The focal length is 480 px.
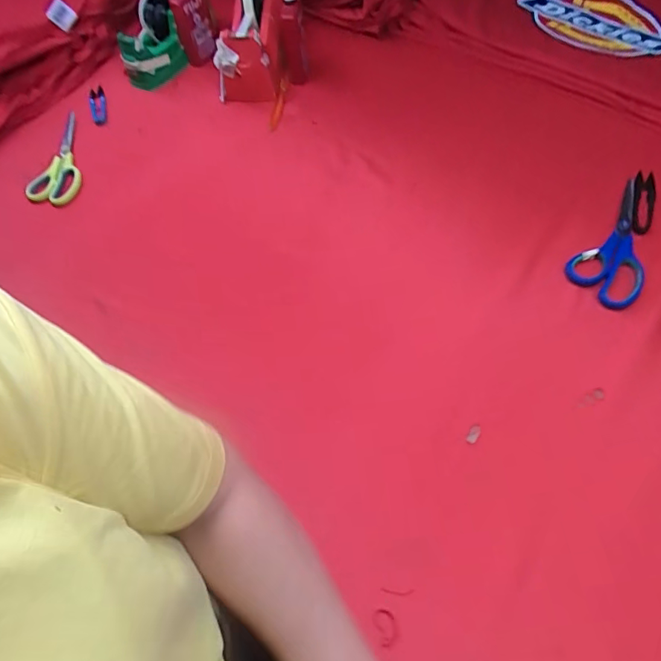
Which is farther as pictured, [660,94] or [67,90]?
[67,90]

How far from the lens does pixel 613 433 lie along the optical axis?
0.466 metres

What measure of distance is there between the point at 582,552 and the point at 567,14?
2.431 ft

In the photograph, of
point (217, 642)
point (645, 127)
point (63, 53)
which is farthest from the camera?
point (63, 53)

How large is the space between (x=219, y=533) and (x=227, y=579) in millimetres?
33

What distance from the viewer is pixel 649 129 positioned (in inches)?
25.73

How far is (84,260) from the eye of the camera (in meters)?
0.719

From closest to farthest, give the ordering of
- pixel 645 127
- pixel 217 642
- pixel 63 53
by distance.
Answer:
pixel 217 642, pixel 645 127, pixel 63 53

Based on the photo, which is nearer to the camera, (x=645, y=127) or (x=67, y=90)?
(x=645, y=127)

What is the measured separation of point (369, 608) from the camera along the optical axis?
383 mm

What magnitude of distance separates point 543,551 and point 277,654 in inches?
8.98

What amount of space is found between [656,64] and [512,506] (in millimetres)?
639

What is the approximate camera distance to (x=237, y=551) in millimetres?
321

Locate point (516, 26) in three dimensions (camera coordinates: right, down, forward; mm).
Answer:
(278, -454, 712)

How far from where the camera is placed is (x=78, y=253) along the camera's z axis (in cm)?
71.5

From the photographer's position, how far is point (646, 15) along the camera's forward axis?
67.6 cm

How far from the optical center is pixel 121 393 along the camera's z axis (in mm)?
269

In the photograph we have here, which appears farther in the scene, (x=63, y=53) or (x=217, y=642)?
(x=63, y=53)

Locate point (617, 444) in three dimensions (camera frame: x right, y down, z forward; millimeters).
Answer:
(277, 110, 460)

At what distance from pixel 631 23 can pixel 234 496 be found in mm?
814

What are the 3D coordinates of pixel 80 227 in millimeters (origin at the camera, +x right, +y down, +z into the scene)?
(-370, -152, 705)

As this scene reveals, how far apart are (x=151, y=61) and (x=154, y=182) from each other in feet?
0.615

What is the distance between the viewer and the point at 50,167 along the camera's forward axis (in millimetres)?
673
